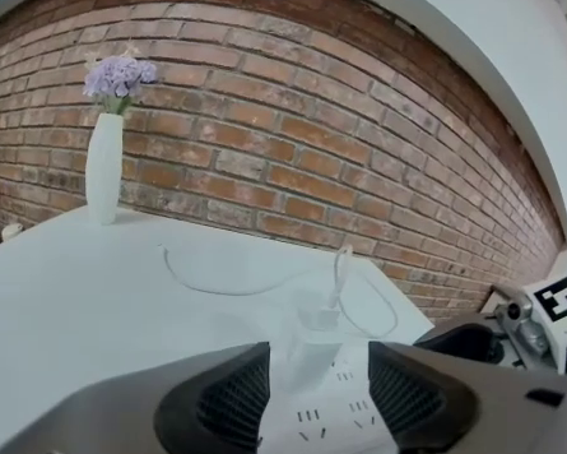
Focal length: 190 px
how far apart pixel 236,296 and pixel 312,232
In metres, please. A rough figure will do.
0.30

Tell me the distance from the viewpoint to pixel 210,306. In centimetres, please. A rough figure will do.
23

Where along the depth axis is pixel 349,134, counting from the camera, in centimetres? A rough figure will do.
45

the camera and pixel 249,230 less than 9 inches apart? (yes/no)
No

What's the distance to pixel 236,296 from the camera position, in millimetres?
265

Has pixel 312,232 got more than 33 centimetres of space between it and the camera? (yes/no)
Yes

